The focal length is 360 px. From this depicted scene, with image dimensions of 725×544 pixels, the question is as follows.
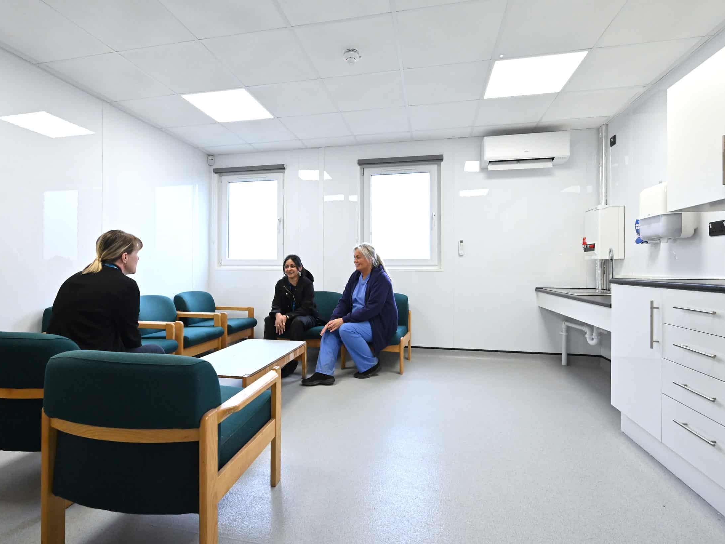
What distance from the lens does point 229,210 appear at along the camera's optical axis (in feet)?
16.9

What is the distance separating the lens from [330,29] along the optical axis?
96.1 inches

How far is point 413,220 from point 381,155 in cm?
93

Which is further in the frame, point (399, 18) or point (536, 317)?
point (536, 317)

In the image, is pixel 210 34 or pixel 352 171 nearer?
pixel 210 34

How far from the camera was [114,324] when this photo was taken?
1971 mm

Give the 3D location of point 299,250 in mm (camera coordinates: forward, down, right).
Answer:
(4828, -293, -851)

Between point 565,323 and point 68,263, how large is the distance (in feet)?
15.8

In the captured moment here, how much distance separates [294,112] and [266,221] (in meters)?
1.72

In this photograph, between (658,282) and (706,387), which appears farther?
(658,282)

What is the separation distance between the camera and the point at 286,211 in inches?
192

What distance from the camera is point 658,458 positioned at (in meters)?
1.99

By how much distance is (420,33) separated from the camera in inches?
98.0

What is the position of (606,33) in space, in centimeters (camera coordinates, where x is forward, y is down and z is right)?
(250, -161, 165)

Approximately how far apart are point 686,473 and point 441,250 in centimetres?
309

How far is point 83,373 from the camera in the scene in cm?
107

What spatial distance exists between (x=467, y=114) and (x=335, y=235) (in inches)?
81.8

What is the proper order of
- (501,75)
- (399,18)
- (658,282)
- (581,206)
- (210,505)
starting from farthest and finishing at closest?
(581,206), (501,75), (399,18), (658,282), (210,505)

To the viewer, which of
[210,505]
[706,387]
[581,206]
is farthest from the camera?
[581,206]

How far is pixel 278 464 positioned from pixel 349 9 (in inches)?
103

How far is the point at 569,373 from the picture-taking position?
12.2 ft

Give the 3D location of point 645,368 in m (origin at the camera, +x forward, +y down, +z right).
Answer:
(2.05, 0.53, 1.56)

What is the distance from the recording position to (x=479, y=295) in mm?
4435
